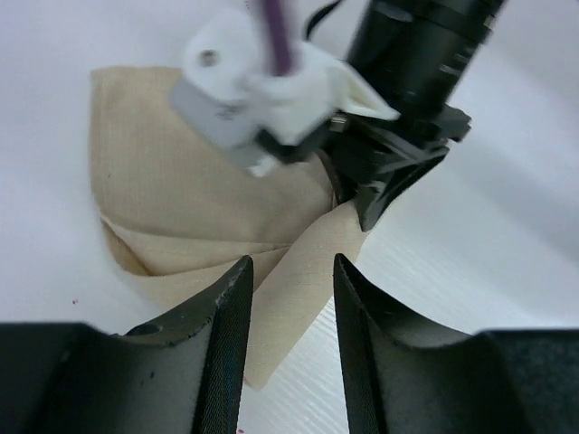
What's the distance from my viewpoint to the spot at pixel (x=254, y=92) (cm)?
Depth: 10.1 centimetres.
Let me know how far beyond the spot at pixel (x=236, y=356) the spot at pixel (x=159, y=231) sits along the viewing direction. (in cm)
About 14.9 centimetres further away.
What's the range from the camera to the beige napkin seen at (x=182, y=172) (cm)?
Estimated at 26.9 centimetres.
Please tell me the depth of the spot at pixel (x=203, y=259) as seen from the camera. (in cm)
The depth is 25.4 centimetres.
